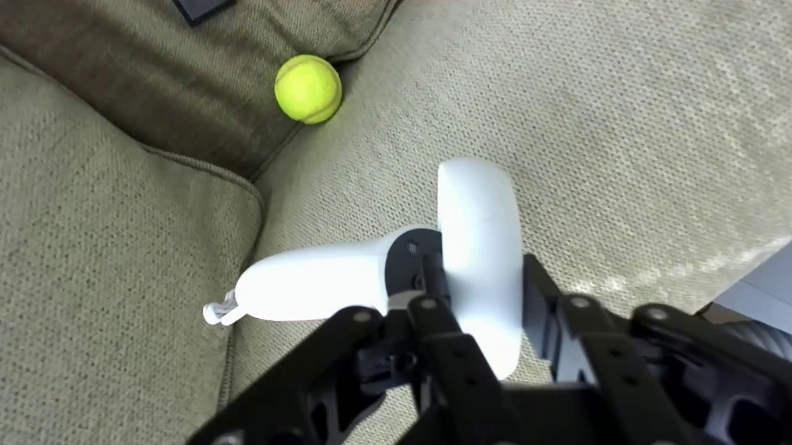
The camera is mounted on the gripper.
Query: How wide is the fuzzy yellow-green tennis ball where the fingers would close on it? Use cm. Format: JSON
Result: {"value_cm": 6.2}
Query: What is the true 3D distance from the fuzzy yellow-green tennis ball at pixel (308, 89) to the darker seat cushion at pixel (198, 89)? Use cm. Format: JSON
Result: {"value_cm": 10.3}
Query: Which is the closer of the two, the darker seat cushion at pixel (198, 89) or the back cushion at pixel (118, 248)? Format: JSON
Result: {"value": "back cushion"}
